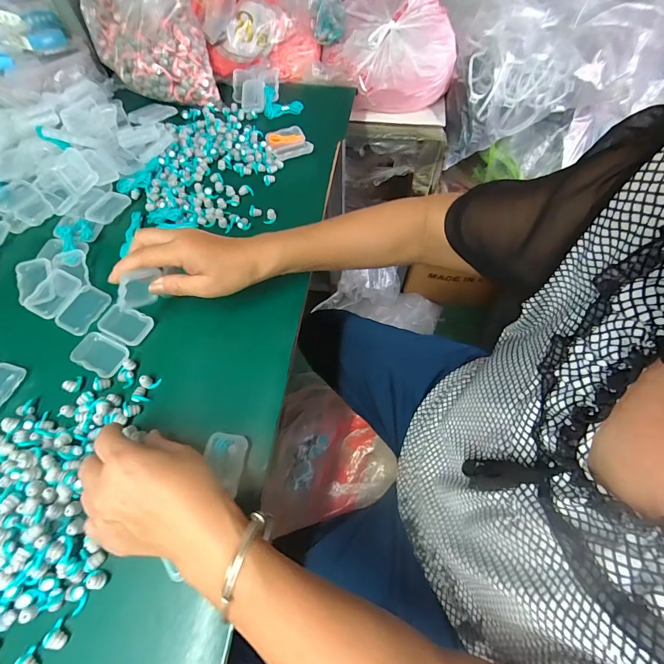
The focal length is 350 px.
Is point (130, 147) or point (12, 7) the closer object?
point (130, 147)

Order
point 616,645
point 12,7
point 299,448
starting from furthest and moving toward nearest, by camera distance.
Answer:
point 299,448 → point 12,7 → point 616,645

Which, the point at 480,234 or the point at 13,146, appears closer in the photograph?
the point at 480,234

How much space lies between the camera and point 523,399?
0.899 ft

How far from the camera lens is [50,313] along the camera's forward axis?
1.278ft

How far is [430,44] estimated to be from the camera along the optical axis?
0.578 m

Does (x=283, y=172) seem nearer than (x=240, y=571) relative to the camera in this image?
No

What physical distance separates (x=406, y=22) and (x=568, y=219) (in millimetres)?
589

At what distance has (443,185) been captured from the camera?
85.1 cm

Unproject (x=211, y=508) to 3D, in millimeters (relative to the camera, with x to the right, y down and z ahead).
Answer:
(-81, 119, 241)

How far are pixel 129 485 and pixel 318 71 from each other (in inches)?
27.00

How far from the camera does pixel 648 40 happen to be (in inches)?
27.43

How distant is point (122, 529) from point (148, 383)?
0.482ft

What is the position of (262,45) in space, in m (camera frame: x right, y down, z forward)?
(-0.114, -0.475, 0.564)

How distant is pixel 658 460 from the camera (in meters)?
0.175

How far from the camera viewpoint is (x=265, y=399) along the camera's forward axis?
356 millimetres

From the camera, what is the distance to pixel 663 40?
711 millimetres

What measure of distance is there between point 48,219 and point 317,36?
56.1cm

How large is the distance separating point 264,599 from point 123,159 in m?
0.562

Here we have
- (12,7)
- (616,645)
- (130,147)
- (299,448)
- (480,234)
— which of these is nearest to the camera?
(616,645)

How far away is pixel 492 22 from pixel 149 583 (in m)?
0.976

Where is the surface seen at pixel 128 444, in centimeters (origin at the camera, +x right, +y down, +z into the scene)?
(-14.8, 8.1, 25.8)

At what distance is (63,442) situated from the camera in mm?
320
